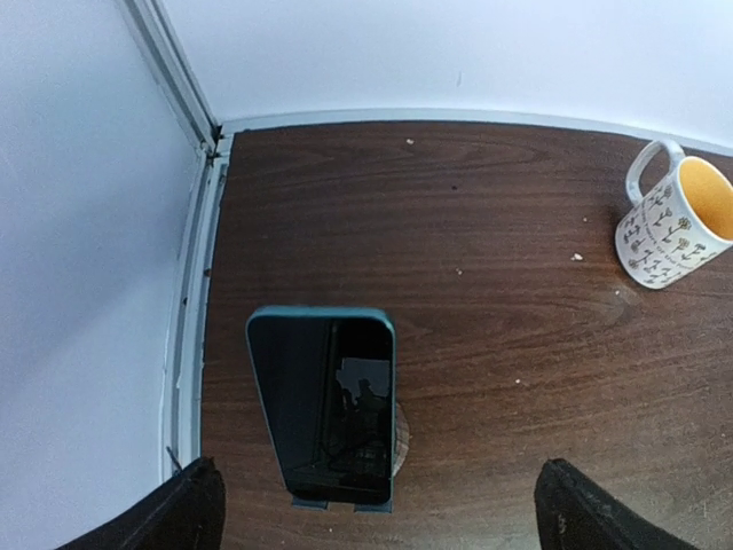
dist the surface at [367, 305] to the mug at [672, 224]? 27.8 cm
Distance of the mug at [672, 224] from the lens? 25.7 cm
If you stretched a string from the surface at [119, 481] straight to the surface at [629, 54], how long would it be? 64.5 cm
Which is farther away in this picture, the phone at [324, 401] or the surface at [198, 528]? The phone at [324, 401]
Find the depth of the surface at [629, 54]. 32.3 cm
